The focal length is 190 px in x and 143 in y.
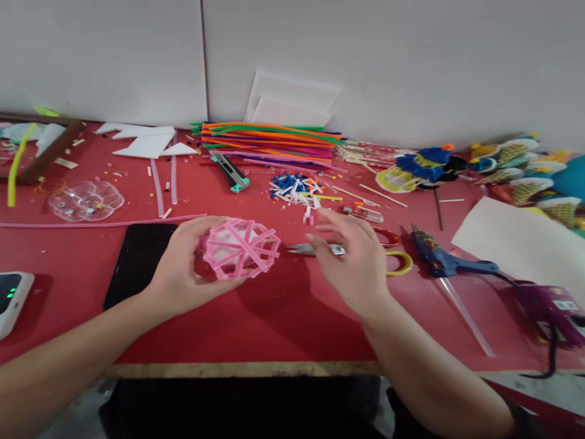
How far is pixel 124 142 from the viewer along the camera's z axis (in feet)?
1.103

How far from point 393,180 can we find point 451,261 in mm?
233

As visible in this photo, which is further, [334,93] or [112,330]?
[334,93]

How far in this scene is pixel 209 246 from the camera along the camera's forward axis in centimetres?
16.6

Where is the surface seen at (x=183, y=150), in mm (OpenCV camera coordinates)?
(-228, -196, 364)

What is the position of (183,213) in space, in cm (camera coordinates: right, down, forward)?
(-18.4, -1.4, 29.1)

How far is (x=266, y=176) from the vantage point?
402 mm

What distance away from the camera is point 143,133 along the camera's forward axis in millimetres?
355

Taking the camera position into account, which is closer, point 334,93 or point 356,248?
point 356,248

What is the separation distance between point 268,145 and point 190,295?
41.4cm

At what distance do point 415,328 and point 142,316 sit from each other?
0.892 ft

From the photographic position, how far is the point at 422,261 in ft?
1.306

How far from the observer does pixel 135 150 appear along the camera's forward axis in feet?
1.072

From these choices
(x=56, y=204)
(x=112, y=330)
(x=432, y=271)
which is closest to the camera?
(x=112, y=330)

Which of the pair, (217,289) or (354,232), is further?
(354,232)

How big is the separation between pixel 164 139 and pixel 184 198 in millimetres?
205

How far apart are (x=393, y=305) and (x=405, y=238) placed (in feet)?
0.754

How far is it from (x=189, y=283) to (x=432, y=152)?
48.9 cm

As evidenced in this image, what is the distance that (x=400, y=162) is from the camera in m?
0.445

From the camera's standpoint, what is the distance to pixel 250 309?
24.7 cm

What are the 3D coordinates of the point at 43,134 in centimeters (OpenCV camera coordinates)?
(-45.7, -21.3, 25.5)

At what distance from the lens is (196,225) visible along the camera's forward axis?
0.575 ft

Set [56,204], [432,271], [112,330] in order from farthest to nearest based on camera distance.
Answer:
[432,271]
[56,204]
[112,330]
